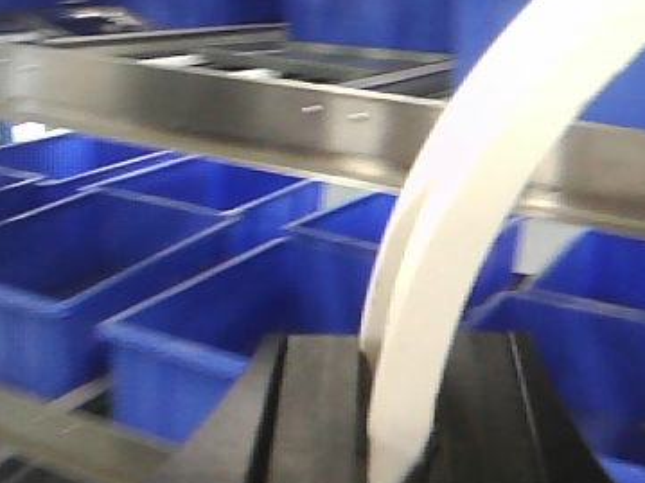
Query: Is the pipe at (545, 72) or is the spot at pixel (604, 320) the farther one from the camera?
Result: the spot at pixel (604, 320)
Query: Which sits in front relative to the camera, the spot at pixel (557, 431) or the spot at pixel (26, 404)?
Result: the spot at pixel (557, 431)
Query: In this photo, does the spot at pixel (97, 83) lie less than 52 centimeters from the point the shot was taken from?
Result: no
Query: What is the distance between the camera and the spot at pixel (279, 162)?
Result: 98.8 centimeters
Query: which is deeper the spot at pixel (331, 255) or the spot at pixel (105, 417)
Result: the spot at pixel (331, 255)
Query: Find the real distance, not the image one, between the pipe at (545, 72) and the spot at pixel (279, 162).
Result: 91.3 centimeters
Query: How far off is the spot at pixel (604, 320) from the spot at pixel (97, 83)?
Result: 75.0 centimeters
